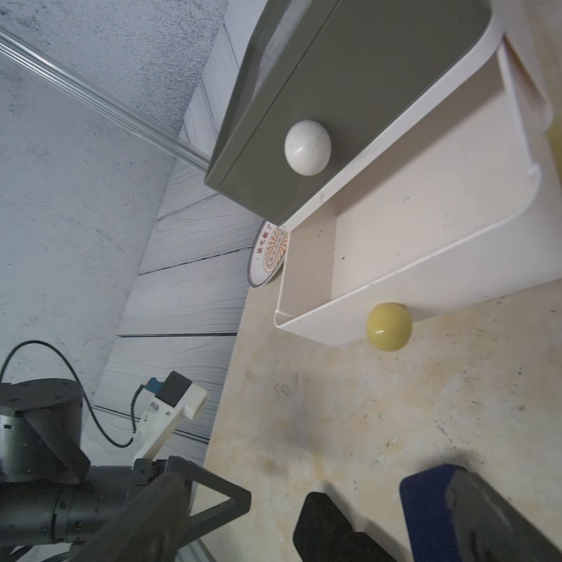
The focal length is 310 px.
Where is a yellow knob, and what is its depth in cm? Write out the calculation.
Pixel: (387, 319)
Edges: (366, 327), (411, 327)
Apparent span = 411 - 366 = 45 px
True span ≈ 2.6 cm
Distance = focal length * true span / apparent span = 310 * 2.6 / 45 = 17.9 cm
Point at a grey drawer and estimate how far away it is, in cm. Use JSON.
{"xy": [340, 61], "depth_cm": 16.6}
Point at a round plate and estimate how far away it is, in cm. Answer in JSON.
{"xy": [269, 250], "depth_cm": 68.2}
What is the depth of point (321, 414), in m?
0.38
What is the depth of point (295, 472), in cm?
38.3
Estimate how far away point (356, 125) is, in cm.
19.4
